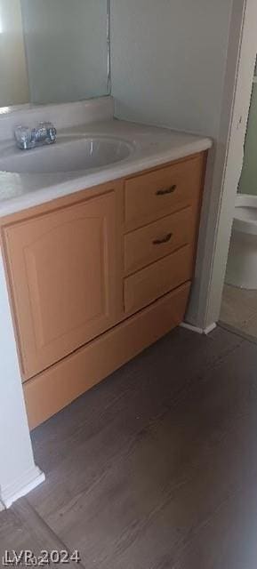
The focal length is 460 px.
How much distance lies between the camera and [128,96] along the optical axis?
5.72 ft

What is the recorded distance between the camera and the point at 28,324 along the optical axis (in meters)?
1.25

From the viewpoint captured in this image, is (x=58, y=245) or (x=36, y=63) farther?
(x=36, y=63)

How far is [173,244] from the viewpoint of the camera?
1.68 meters

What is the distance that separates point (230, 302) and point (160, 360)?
1.83 feet

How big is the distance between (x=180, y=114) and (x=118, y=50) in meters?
0.34

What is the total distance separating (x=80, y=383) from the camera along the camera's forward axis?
1549mm

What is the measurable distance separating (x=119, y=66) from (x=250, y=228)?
92 centimetres

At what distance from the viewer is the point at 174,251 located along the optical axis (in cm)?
170

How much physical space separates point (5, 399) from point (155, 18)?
1.32 m

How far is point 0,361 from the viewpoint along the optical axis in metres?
1.10

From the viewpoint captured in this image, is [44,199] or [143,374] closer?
[44,199]

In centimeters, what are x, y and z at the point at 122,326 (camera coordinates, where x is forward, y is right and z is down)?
(161, -2, 15)

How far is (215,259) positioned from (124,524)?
1.00 m

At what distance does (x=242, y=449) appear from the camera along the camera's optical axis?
147 centimetres

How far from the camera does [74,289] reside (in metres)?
1.34

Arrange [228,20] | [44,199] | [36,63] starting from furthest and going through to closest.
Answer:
[36,63]
[228,20]
[44,199]

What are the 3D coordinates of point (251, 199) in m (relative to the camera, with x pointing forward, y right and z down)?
(2.40, 0.64, -0.44)

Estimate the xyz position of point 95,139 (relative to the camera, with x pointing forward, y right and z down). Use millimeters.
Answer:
(1641, -118, -521)

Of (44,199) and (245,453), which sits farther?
(245,453)

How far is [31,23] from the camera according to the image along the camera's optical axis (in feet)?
5.33

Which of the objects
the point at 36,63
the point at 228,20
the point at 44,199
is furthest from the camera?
the point at 36,63

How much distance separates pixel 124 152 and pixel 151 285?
1.56 ft
